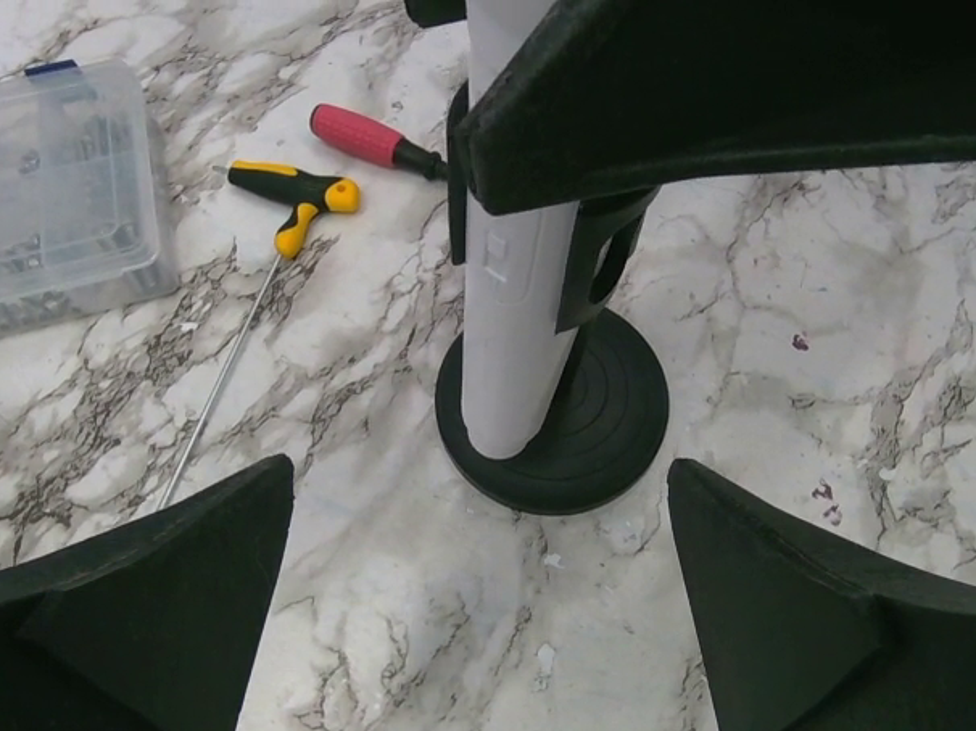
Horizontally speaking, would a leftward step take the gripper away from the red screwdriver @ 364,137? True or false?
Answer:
False.
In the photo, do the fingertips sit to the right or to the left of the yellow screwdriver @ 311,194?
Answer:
Right.
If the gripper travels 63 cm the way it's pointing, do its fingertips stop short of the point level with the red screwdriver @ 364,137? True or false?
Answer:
False.
